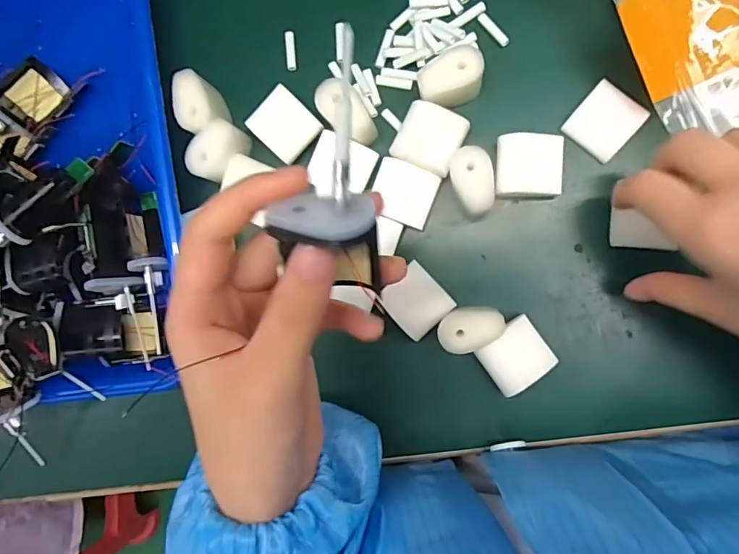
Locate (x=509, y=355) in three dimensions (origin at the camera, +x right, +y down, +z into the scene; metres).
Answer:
(0.079, 0.044, 0.285)

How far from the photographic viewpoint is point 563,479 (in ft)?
0.753

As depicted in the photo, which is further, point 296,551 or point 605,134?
point 605,134

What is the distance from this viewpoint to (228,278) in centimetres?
18.7

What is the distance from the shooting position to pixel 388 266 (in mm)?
187

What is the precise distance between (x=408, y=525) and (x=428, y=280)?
0.135 metres

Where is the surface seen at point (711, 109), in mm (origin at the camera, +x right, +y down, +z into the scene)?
(172, -84, 257)

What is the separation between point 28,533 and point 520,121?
94.5 centimetres

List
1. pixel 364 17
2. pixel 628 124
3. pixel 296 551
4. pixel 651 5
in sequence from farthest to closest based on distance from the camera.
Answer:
pixel 364 17
pixel 628 124
pixel 651 5
pixel 296 551

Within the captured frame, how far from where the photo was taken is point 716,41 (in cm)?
25.0

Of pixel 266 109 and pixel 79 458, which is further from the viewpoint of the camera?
pixel 79 458

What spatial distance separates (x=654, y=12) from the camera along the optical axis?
24.8 centimetres

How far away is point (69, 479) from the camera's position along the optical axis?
0.384 meters

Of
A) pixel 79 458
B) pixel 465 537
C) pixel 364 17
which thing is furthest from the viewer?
pixel 79 458

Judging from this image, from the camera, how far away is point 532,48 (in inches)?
11.58

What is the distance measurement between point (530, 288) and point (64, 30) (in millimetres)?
348

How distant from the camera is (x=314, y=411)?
0.211 metres

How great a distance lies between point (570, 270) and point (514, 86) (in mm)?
114

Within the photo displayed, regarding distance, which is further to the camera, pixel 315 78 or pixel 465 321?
pixel 315 78

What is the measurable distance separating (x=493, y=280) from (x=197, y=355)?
0.616 ft

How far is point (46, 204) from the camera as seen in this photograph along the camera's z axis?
308 millimetres

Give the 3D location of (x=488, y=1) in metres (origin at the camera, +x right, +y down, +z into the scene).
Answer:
(0.070, -0.162, 0.299)

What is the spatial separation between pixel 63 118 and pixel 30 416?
0.650ft
